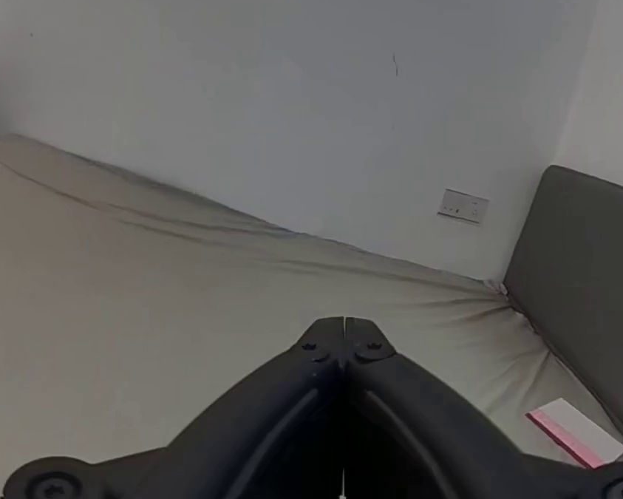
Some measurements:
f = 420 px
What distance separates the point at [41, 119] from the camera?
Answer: ~136.7 centimetres
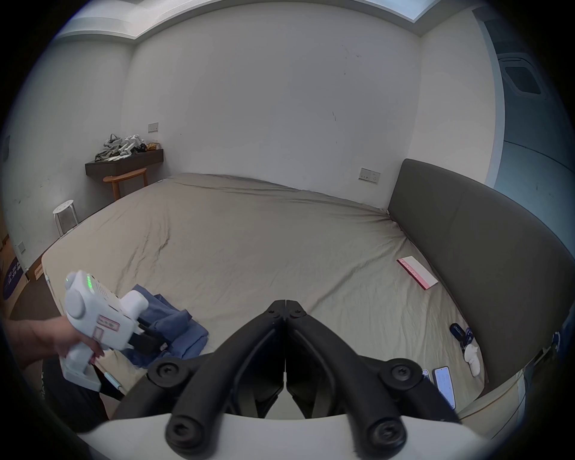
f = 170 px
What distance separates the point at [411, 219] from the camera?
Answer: ~95.0 centimetres
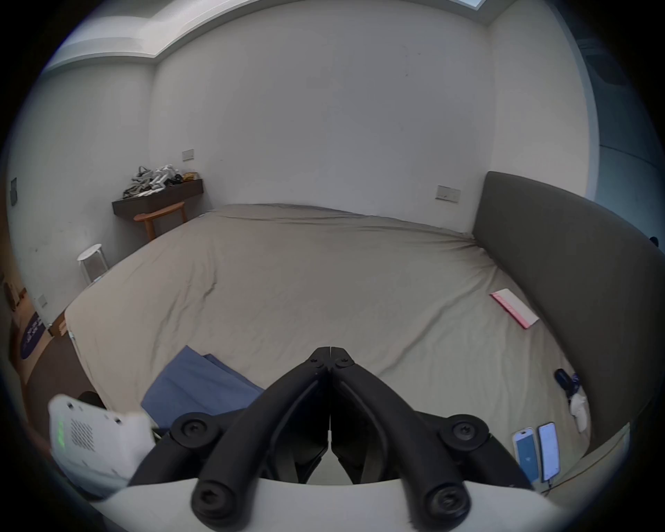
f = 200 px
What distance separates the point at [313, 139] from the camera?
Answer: ~114.9 centimetres
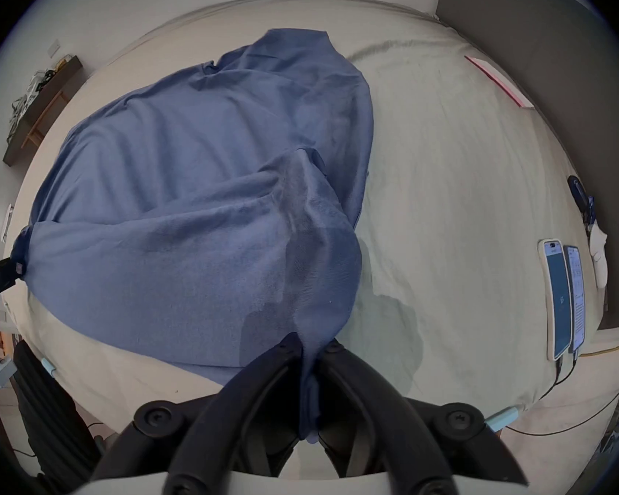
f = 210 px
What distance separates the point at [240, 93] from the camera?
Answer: ~18.6 centimetres
